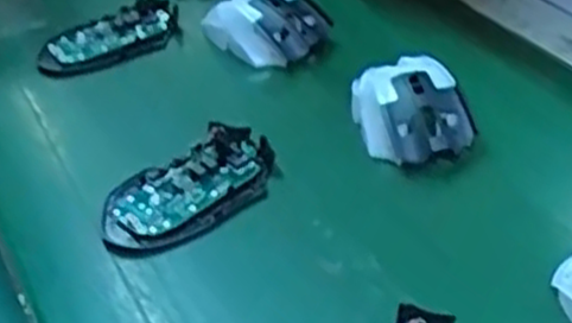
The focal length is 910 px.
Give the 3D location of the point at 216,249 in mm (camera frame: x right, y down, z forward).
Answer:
(-40, 50, 522)

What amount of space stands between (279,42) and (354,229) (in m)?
0.199

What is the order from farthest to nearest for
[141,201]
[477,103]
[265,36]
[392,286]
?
[265,36], [477,103], [141,201], [392,286]

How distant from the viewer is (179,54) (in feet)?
2.365

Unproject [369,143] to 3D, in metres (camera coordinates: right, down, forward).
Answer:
(0.053, -0.012, 0.577)

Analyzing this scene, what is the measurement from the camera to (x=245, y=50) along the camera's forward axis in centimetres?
67.7

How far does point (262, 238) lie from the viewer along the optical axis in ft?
1.725

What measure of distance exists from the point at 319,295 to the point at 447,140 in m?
0.138

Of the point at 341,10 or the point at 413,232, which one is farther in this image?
the point at 341,10

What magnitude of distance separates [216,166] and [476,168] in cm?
16.0

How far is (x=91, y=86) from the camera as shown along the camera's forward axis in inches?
26.56

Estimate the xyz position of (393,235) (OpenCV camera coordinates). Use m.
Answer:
(0.061, 0.042, 0.518)

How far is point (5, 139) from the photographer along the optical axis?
2.125ft

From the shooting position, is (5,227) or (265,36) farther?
(265,36)

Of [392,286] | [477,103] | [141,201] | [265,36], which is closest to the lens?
[392,286]

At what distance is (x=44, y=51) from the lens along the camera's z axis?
27.66 inches

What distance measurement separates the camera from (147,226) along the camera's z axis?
1.748ft

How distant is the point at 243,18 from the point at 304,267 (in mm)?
246

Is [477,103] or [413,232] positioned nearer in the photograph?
[413,232]

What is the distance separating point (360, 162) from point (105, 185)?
6.34 inches

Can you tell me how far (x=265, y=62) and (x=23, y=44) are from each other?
20.3 cm

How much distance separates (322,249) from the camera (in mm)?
510

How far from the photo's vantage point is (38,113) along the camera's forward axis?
659 mm
